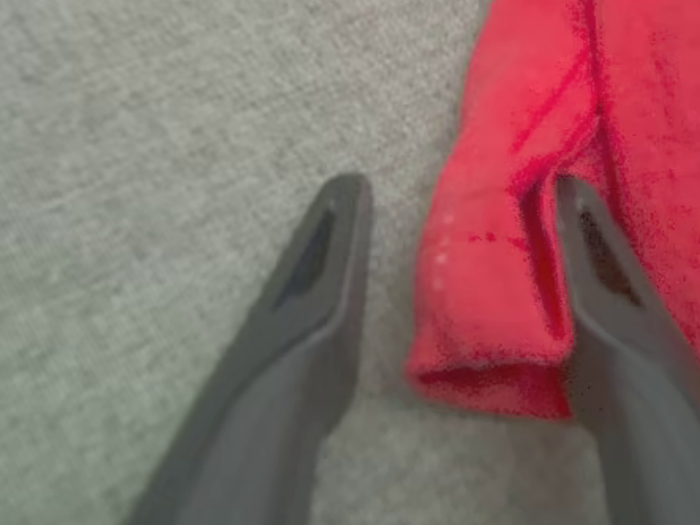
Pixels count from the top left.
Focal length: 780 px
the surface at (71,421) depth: 9.2 cm
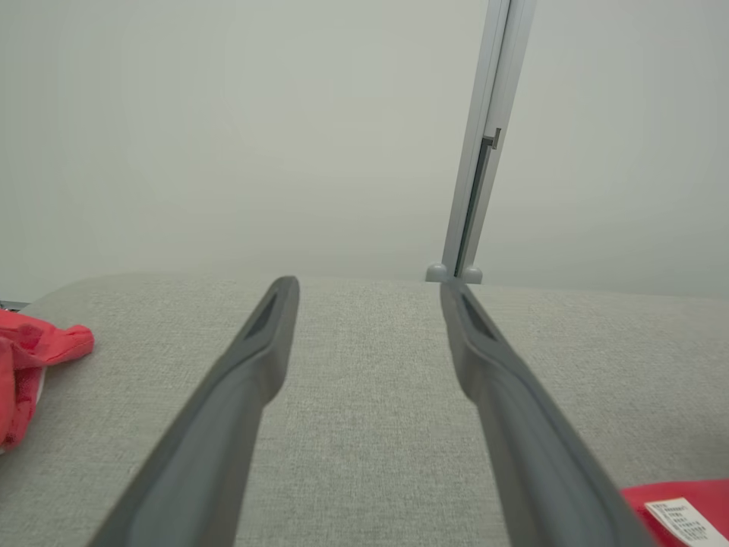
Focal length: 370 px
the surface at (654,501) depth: 18.1 cm
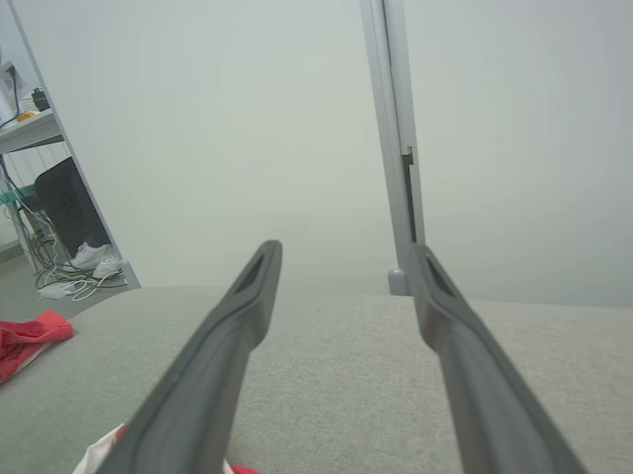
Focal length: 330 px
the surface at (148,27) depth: 73.8 cm
